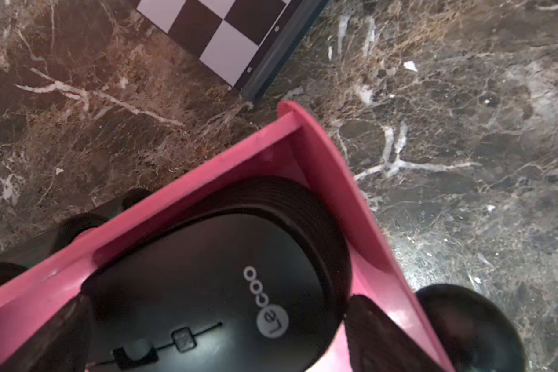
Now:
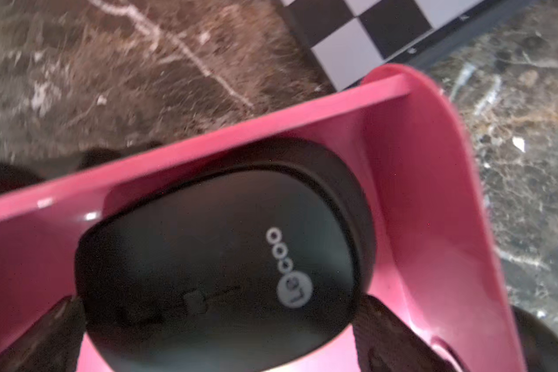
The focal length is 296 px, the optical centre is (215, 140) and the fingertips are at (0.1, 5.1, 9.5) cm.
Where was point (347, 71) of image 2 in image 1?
[234, 68]
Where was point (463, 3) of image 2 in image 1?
out of view
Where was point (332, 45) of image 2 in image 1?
[213, 51]
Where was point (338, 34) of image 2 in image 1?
[214, 39]
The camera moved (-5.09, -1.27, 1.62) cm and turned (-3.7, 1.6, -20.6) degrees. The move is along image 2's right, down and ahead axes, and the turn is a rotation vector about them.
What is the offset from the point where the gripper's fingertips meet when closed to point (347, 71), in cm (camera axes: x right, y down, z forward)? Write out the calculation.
In image 1: (234, 68)
Lens distortion: small
Without the rotation = (234, 68) rotated by (3.7, -1.6, 20.6) degrees = (254, 58)
Parallax in x = 254 - 347 = -93 px
Pixels from centre = 254 - 215 = 39 px
Depth = (focal length * move right - pixels from centre * move ahead) / parallax = (296 * (-5.09) - 39 * 1.62) / (-93) = (-1506.64 - 63.18) / (-93) = -1569.82 / (-93) = 16.9 cm
Right of the camera: about 7.5 cm
Down from the camera: about -3.7 cm
From the fingertips = (right, down, depth) - fingertips = (7.5, -3.7, 16.9) - (0.1, 5.1, 9.5) = (7.4, -8.8, 7.4) cm
Would the fingertips close on that exact spot? no
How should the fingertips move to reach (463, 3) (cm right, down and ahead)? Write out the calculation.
In image 1: out of view, so can't triangulate
Depth: about 15.0 cm
Right of the camera: about 12.6 cm
Down from the camera: about -6.5 cm
From the fingertips = (right, down, depth) - fingertips = (12.6, -6.5, 15.0) - (0.1, 5.1, 9.5) = (12.5, -11.6, 5.5) cm
Would the fingertips close on that exact spot? no
